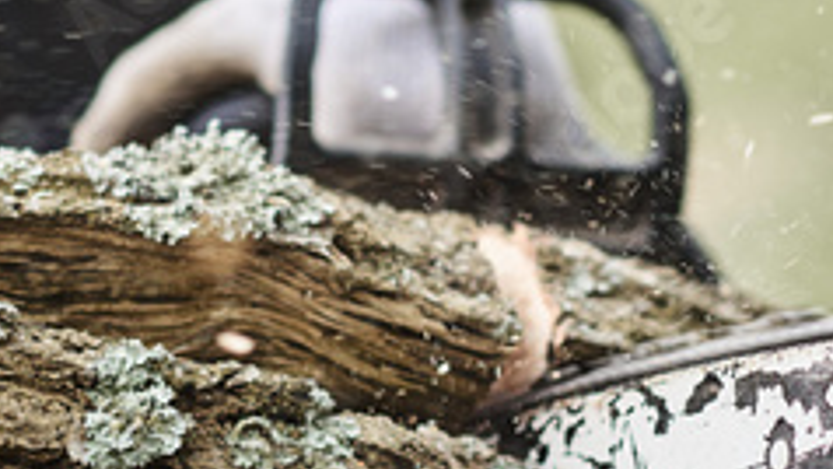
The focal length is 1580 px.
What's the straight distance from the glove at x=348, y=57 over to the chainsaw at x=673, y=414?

19.2 cm.

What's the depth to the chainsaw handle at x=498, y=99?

49.0 cm.

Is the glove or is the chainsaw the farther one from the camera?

The glove.

